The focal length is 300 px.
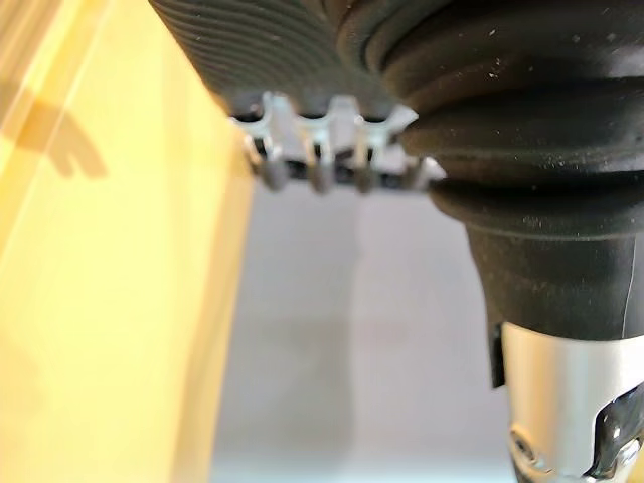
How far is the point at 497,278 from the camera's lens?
0.064 meters

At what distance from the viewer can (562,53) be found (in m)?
0.044

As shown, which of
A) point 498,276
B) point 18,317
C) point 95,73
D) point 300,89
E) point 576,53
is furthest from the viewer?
point 95,73

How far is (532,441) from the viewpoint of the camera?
0.066 meters

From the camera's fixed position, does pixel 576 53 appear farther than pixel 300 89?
No

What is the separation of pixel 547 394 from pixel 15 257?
198mm

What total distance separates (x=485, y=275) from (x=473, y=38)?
0.147 feet

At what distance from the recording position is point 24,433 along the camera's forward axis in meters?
0.142

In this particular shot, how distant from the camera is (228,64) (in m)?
0.082

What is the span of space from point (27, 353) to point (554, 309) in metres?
0.209

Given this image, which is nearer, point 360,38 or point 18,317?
point 360,38

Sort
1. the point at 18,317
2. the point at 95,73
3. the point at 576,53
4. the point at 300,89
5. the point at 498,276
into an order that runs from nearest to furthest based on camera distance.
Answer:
the point at 576,53
the point at 498,276
the point at 300,89
the point at 18,317
the point at 95,73

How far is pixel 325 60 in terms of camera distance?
0.257 feet

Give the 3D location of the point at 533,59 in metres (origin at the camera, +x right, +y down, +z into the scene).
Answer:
(0.031, -0.029, 0.046)

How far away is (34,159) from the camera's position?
141mm

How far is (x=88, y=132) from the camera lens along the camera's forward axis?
172 mm

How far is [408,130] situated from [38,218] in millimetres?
174

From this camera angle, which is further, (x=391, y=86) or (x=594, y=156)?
(x=391, y=86)

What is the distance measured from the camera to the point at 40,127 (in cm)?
14.4

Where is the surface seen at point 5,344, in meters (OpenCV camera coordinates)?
(-0.142, 0.041, 0.131)

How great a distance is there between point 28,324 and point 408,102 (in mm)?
190

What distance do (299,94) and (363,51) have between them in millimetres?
32

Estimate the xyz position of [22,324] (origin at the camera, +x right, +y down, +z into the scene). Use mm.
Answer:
(-142, 35, 140)
